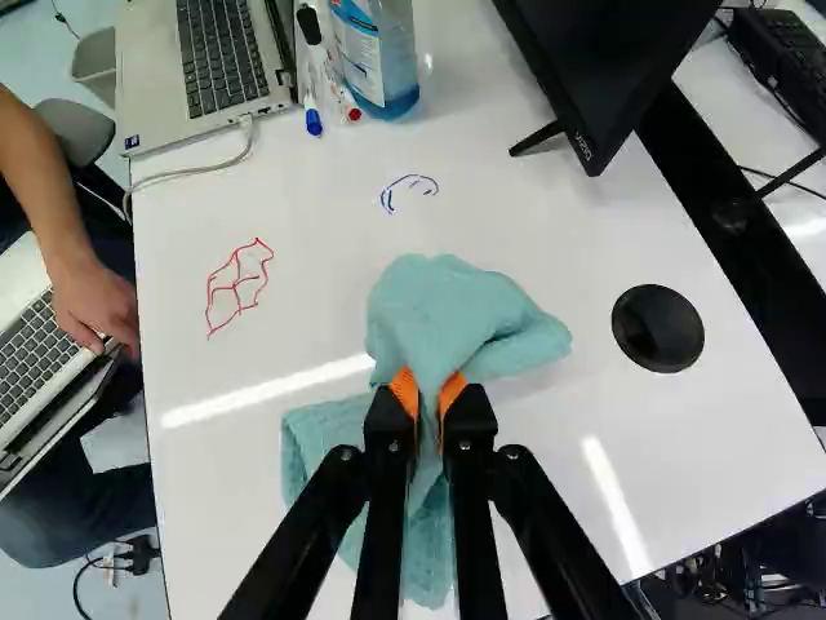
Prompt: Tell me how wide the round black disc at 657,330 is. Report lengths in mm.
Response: 92

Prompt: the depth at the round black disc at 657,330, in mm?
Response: 303

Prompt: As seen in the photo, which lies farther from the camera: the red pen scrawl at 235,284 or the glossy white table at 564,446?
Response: red pen scrawl

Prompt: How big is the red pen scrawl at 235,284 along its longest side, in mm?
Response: 99

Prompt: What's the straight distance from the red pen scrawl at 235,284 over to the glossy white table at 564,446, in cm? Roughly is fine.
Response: 37

